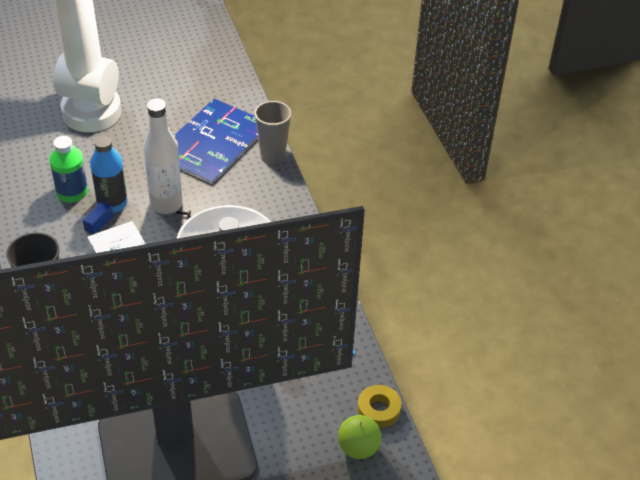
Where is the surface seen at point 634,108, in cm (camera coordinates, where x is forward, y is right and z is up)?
(364.4, 104.6, 43.7)

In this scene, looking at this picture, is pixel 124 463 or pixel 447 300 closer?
pixel 124 463

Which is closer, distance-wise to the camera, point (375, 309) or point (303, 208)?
point (303, 208)

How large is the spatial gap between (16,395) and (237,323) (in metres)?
0.308

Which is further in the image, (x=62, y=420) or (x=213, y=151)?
(x=213, y=151)

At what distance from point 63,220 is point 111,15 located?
629 millimetres

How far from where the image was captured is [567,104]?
3648 mm

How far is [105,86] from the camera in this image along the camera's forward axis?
2.085m

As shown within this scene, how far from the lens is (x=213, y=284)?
140.3 centimetres

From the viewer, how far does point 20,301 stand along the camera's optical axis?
52.34 inches

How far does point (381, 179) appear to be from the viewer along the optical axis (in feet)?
11.065

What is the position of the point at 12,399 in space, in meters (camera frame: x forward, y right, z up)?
(1.459, -0.410, -0.212)

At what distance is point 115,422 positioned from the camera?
5.472 feet

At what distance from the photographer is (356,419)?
5.338 ft

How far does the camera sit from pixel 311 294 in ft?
4.825

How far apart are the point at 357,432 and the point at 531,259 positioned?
1.661 m

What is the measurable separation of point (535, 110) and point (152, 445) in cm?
232.2
